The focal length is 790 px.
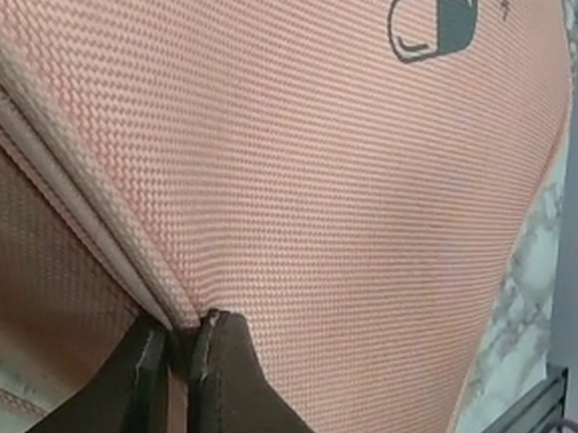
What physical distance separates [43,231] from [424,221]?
106 millimetres

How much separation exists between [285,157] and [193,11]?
35 mm

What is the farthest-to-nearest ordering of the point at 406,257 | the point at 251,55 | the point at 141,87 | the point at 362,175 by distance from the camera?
the point at 406,257
the point at 362,175
the point at 251,55
the point at 141,87

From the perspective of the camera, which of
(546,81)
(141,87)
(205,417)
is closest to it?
(205,417)

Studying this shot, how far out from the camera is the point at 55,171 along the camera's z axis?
113 mm

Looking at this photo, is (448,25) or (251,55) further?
(448,25)

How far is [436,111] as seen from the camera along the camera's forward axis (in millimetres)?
202

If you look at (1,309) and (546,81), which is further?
(546,81)

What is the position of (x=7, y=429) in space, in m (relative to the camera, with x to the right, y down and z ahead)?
(-0.081, 0.061, 0.217)

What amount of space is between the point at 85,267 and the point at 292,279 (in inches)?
1.74

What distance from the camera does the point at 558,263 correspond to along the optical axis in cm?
80.3

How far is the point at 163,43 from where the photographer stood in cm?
12.8

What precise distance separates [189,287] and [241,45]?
45 millimetres

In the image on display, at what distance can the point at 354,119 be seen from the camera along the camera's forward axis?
0.566 feet

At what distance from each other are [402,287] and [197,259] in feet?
0.255

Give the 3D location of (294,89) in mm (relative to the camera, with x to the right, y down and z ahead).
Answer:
(1, -25, 155)

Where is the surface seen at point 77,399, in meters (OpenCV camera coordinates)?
(-0.026, 0.023, 0.096)

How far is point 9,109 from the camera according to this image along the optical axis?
0.107 metres

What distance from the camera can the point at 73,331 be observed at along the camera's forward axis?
0.505 feet

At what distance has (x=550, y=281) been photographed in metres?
0.763

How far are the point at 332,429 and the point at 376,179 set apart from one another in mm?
57

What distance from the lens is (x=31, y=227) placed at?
129 millimetres

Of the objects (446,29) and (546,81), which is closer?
(446,29)
